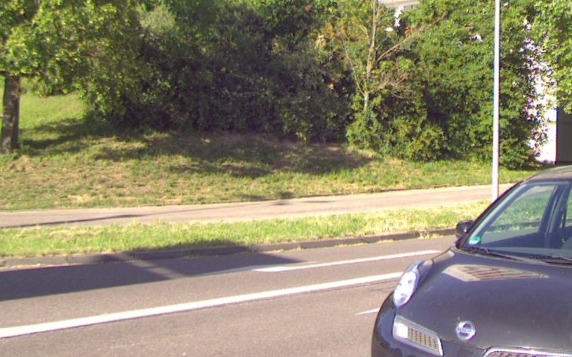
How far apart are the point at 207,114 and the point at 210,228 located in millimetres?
12840

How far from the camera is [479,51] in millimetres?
32826

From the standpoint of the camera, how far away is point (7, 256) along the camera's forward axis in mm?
10873

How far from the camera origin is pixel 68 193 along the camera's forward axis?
20.9 meters

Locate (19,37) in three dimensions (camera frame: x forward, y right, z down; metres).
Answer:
(18.74, -6.80, -3.48)

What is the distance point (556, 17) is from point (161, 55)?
57.3 feet

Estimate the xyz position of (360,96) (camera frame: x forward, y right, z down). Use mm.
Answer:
(28740, 2962, -3119)

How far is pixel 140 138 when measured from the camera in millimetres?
25287

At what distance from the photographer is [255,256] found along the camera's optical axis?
11.8m

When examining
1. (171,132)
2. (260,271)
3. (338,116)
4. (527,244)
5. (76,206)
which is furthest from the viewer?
(338,116)

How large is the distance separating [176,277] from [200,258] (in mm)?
1836

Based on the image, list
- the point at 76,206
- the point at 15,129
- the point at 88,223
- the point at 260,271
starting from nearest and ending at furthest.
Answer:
the point at 260,271 → the point at 88,223 → the point at 76,206 → the point at 15,129

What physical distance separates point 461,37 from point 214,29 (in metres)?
11.9

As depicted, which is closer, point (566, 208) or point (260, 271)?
point (566, 208)

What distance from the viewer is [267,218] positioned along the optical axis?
53.2 ft

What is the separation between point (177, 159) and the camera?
24226mm

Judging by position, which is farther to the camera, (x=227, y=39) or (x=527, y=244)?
(x=227, y=39)

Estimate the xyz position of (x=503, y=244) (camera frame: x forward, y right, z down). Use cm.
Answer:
(504, 151, 44)

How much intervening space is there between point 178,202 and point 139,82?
7.39 meters

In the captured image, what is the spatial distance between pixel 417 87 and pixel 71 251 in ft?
70.7

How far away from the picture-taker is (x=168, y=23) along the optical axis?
1207 inches

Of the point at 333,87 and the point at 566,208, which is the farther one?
the point at 333,87

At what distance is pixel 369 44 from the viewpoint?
2916 centimetres
